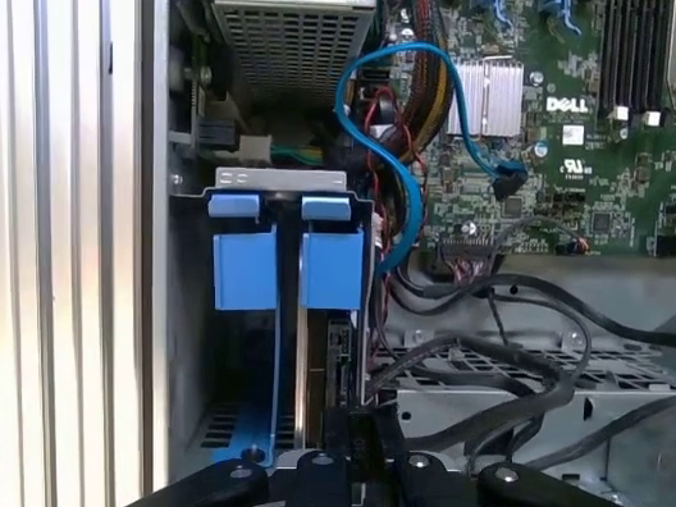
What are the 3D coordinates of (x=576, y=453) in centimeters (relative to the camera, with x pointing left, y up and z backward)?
(-11.1, -9.4, -23.6)

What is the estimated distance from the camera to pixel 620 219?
1.080ft

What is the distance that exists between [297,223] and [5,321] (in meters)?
0.237

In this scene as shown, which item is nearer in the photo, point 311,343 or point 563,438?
point 311,343

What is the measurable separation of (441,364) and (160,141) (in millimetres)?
197

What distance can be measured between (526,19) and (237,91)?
195 millimetres

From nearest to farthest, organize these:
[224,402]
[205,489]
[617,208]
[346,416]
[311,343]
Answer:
[205,489]
[346,416]
[311,343]
[224,402]
[617,208]

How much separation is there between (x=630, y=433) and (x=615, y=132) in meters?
0.184

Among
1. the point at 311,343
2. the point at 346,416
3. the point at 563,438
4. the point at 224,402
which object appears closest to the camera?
the point at 346,416

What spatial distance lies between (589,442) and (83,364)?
0.952 feet

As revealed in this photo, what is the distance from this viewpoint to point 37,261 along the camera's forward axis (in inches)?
12.12

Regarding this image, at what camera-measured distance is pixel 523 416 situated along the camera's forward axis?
23.2 cm

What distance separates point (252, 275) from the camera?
0.562 feet

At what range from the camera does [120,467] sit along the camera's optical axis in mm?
317

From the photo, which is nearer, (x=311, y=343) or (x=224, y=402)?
(x=311, y=343)

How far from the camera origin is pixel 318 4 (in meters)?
0.160

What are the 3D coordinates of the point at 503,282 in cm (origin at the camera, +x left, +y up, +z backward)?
(-10.4, -1.8, -32.3)

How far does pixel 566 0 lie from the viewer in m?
0.299

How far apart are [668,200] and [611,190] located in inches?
1.58

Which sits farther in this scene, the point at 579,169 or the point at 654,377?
the point at 579,169

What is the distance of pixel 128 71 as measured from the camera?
0.311 metres

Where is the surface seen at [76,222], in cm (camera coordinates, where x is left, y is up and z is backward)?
(16.4, 2.0, -31.0)

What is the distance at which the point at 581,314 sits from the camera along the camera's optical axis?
332 mm
